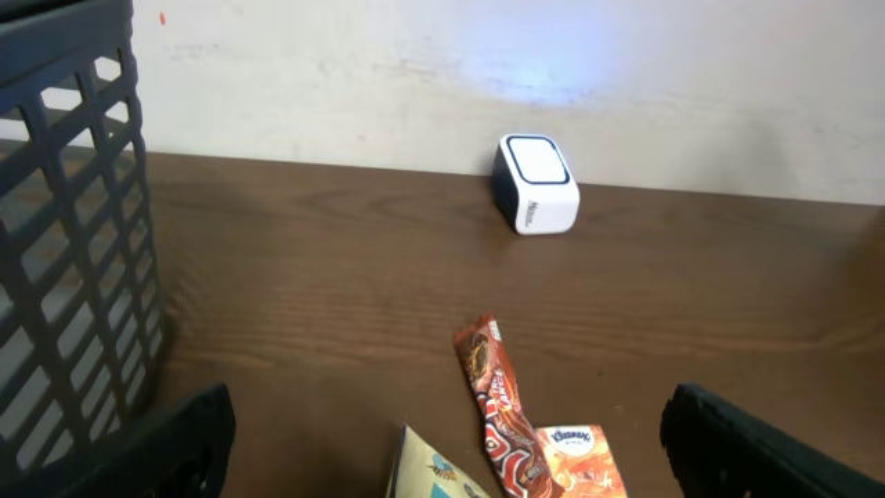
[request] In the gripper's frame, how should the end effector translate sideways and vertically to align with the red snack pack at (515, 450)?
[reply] right 4.8 cm / down 18.7 cm
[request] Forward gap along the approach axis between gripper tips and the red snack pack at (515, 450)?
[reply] 14.5 cm
